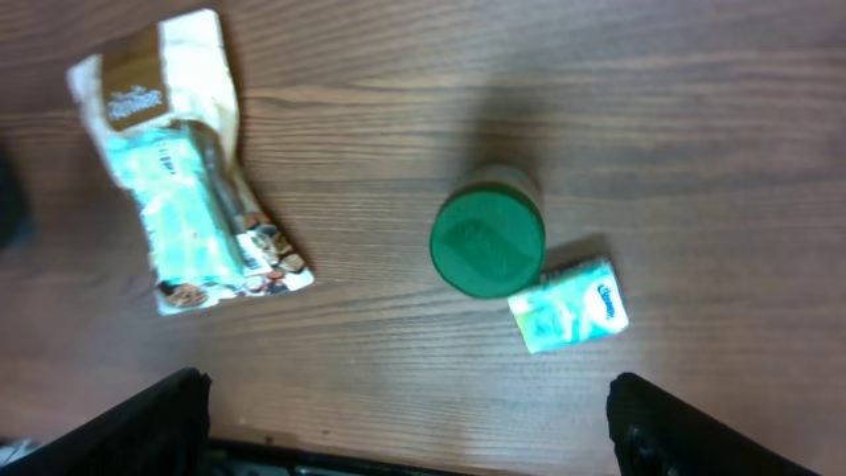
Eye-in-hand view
Given the snack pouch seen at column 151, row 87, is the green-capped jar seen at column 489, row 233 left or right of it in the image? right
Keeping the snack pouch seen at column 151, row 87 where it is, which way must the green packet seen at column 569, row 311 be moved to reach it, right or left? left
With respect to the image's vertical axis, is the green packet seen at column 569, row 311 displaced down or up from the green-capped jar seen at column 489, row 233? down
Does the green packet seen at column 569, row 311 need to move down or up in the image so that it reaches the snack pouch seen at column 151, row 87? up
